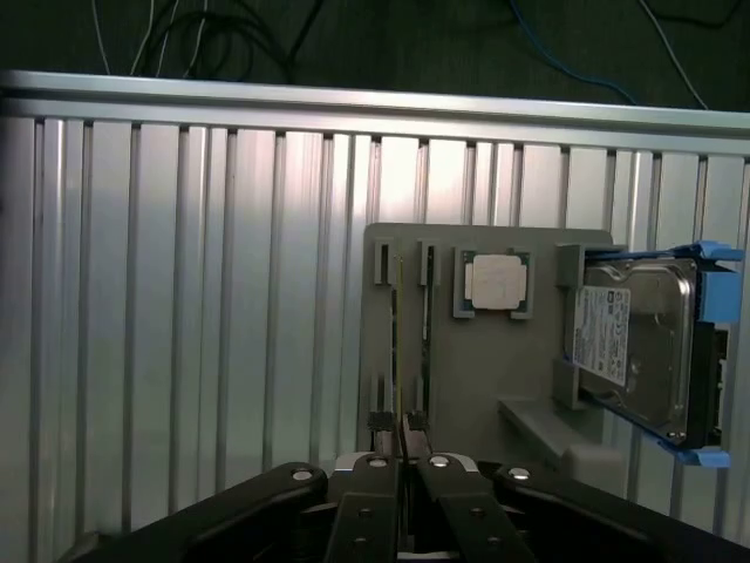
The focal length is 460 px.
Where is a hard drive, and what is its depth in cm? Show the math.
Location: (652, 370)
Endpoints: (647, 258), (647, 428)
Size in pixels = 428 - 258 = 170 px
Physical size ~ 10.0 cm
Depth = focal length * physical size / size in pixels = 460 * 10.0 / 170 = 27.1 cm
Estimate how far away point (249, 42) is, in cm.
122.1
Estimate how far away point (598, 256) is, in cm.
34.2
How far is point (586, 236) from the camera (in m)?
0.382
